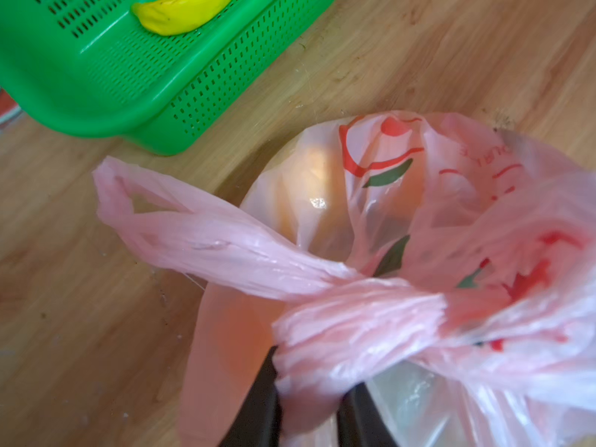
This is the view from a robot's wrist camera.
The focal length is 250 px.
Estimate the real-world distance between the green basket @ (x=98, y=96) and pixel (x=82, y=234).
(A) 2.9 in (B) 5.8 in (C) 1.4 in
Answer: (B)
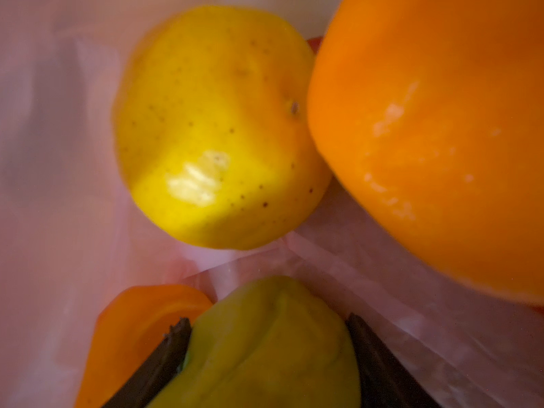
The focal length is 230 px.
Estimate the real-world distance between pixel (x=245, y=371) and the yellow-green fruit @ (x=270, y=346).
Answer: 0.4 in
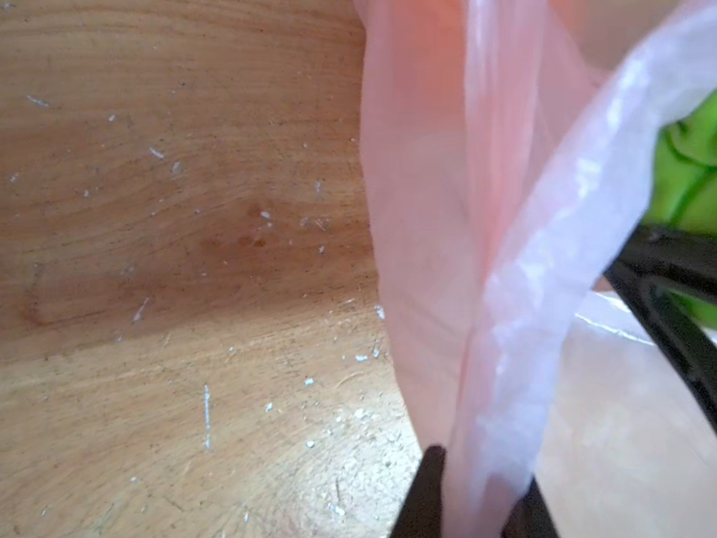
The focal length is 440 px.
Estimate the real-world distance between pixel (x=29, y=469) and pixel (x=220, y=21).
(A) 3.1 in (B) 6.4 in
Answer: (B)
